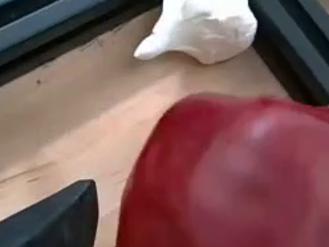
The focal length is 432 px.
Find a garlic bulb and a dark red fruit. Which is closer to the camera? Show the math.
Garlic bulb: at (199, 11), depth: about 13.5 cm
Dark red fruit: at (260, 243), depth: about 8.3 cm
Comparison: 8.3 < 13.5
Closer to the camera: dark red fruit
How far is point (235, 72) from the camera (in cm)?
15.4
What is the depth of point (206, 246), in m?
0.084
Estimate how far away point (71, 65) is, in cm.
14.3
